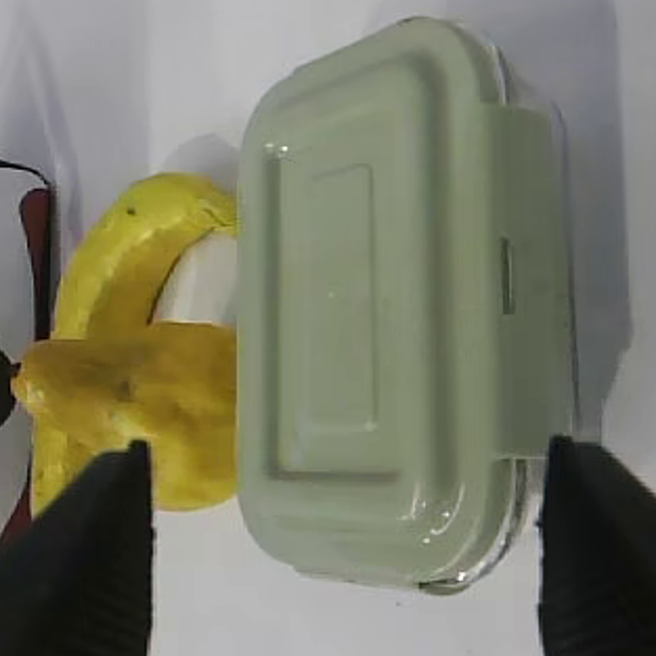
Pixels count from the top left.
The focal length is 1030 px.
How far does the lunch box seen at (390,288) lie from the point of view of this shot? It's 25.1 centimeters away.
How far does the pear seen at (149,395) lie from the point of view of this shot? It's 33.8 centimeters away.
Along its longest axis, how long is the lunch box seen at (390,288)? Approximately 14.0 centimeters.
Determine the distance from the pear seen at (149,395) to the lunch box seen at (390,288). roughly 12.1 centimeters
